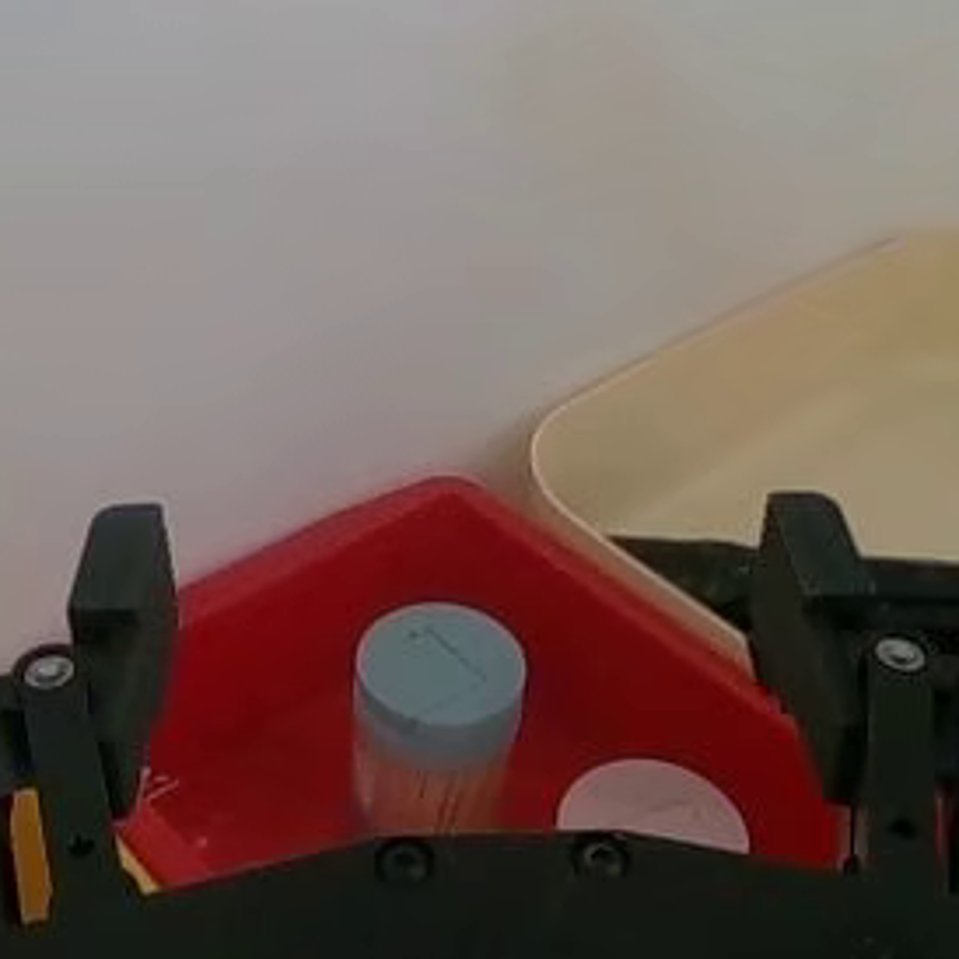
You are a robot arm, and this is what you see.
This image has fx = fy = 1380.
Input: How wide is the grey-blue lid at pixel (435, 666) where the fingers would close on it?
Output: 4.8 cm
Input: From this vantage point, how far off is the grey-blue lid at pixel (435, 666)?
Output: 41.4 cm
